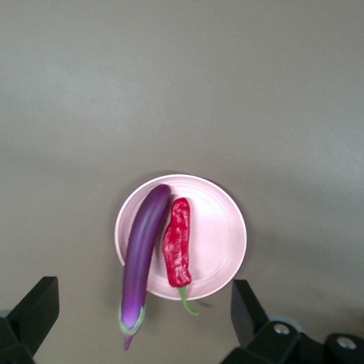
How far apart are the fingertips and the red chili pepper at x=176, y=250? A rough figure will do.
268 mm
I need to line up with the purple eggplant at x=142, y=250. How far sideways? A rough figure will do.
left by 21 mm
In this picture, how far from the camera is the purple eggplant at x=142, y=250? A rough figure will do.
417 mm
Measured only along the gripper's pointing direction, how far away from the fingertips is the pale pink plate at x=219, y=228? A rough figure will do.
291 mm
